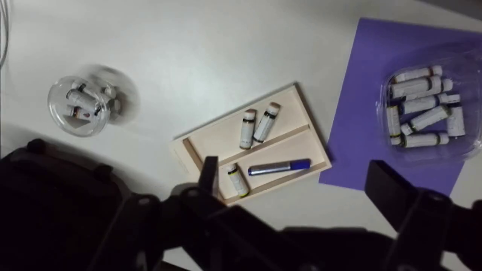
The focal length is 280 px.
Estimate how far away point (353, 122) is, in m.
0.54
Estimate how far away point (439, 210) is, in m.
0.11
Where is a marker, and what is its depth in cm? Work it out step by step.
Location: (295, 165)
Edge pixels: (247, 171), (310, 163)
Apparent size = √((310 − 247)² + (171 − 163)²) = 64 px
Real size ≈ 13.0 cm
Depth = focal length × real size / apparent size = 280 × 13.0 / 64 = 56.9 cm
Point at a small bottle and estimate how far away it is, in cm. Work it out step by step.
Location: (266, 121)
Edge pixels: (257, 141), (275, 103)
Apparent size = √((275 − 257)² + (141 − 103)²) = 42 px
Real size ≈ 8.2 cm
Depth = focal length × real size / apparent size = 280 × 8.2 / 42 = 54.7 cm
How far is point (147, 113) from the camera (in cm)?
58.5
